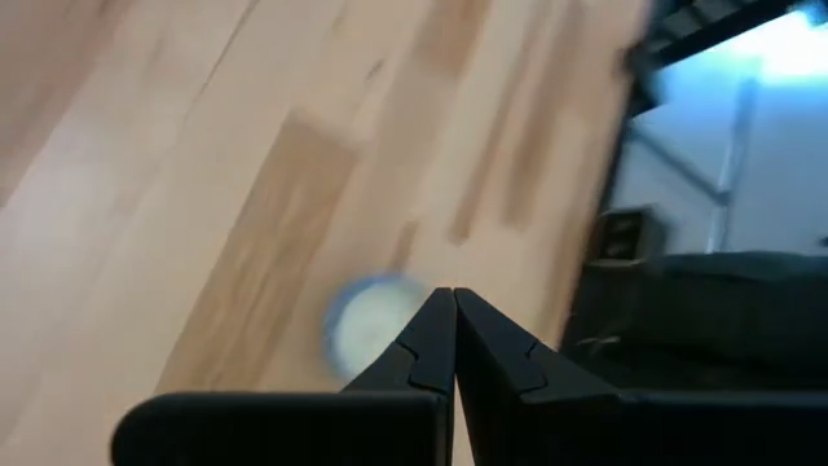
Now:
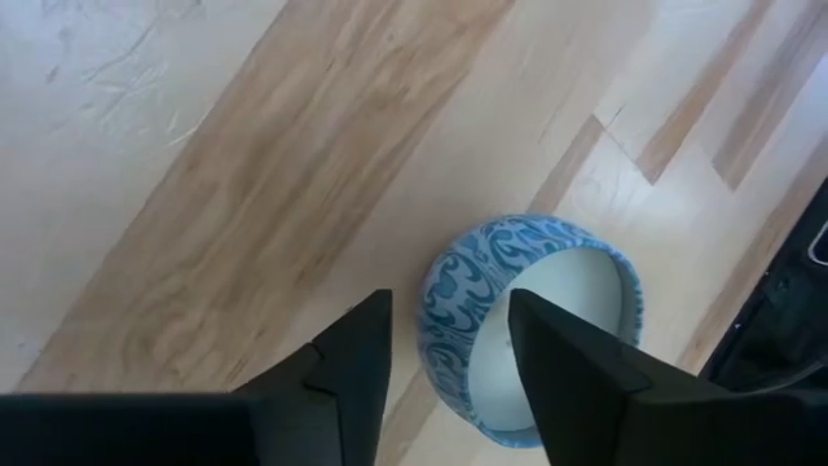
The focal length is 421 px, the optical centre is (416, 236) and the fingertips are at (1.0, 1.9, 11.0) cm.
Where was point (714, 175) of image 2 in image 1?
[505, 228]
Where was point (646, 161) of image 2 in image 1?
[452, 235]
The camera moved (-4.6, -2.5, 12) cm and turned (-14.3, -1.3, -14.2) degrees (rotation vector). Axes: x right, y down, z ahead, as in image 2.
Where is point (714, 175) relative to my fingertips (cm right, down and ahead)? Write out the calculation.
Same point in image 1: (505, 228)
Lens distortion: small
Corrected for the turn = (505, 228) rotated by (14.3, 1.3, 14.2) degrees = (530, 146)
Shift in x = 530 - 714 = -184 px
Pixels from centre = 530 - 416 = 114 px
Depth = (focal length * move right - pixels from centre * move ahead) / shift = (421 * (-4.6) - 114 * 12) / (-184) = (-1936.6 - 1368) / (-184) = -3304.6 / (-184) = 18.0 cm
Right of the camera ~ 12.9 cm
Down from the camera ~ -2.7 cm
Offset = (right, down, depth) - fingertips = (12.9, -2.7, 18.0) - (1.0, 1.9, 11.0) = (11.9, -4.6, 7.0) cm
Between the fingers? no
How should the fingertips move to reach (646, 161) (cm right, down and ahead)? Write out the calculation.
Same point in image 1: (452, 235)
Lens distortion: small
Corrected for the turn = (452, 235) rotated by (14.3, 1.3, 14.2) degrees = (475, 139)
Shift in x = 475 - 646 = -171 px
Pixels from centre = 475 - 416 = 59 px
Depth = (focal length * move right - pixels from centre * move ahead) / shift = (421 * (-4.6) - 59 * 12) / (-171) = (-1936.6 - 708) / (-171) = -2644.6 / (-171) = 15.5 cm
Right of the camera = (x - centre x) * depth / focal length = (646 - 416) * 15.5 / 421 = 8.5 cm
Down from the camera = (y - centre y) * depth / focal length = (161 - 236) * 15.5 / 421 = -2.8 cm
Offset = (right, down, depth) - fingertips = (8.5, -2.8, 15.5) - (1.0, 1.9, 11.0) = (7.5, -4.7, 4.5) cm
Between the fingers? no
